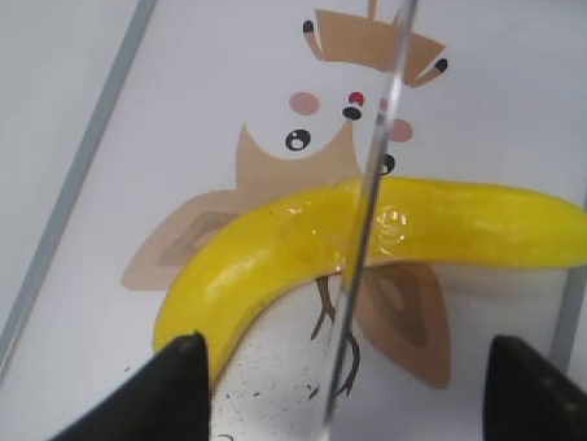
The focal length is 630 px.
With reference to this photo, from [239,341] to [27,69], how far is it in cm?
15.6

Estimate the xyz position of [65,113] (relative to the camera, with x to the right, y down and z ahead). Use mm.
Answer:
(-100, -47, 290)

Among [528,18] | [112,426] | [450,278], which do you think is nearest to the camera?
[112,426]

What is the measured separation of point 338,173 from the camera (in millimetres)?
273

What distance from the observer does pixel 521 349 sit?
11.0cm

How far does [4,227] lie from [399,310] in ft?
0.562

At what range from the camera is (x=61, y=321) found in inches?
10.57

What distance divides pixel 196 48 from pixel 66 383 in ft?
0.498

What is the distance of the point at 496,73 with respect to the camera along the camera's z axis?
27.9 cm

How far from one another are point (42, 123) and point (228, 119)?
0.271ft

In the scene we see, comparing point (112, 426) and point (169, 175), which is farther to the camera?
point (169, 175)

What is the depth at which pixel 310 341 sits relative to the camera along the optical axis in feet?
0.850

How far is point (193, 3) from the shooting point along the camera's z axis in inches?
11.56

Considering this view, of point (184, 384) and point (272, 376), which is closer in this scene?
point (184, 384)

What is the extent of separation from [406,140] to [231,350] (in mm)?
115

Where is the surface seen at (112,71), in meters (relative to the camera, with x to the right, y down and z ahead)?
(-0.080, -0.066, 0.289)

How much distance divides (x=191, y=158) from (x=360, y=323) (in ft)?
0.332

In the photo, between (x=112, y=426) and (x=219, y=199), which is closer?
(x=112, y=426)

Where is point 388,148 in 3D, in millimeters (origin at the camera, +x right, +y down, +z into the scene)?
(41, -31, 274)

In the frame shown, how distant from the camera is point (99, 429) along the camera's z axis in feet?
0.280

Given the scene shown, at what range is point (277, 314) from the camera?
0.860ft

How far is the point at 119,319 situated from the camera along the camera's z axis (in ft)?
0.875

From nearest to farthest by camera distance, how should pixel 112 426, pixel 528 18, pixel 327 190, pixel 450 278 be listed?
pixel 112 426 → pixel 327 190 → pixel 450 278 → pixel 528 18
